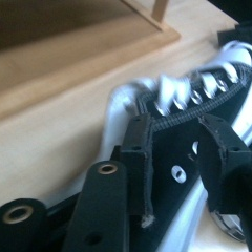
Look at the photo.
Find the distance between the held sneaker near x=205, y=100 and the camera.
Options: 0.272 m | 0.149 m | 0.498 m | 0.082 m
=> 0.149 m
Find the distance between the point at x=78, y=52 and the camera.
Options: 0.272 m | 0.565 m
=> 0.272 m
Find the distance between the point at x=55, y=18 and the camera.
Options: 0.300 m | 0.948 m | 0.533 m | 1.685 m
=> 0.300 m
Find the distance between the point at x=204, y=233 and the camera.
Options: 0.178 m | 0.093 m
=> 0.178 m
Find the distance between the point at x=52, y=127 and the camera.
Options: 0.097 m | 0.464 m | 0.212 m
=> 0.212 m
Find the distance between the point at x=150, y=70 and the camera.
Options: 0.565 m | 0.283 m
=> 0.283 m
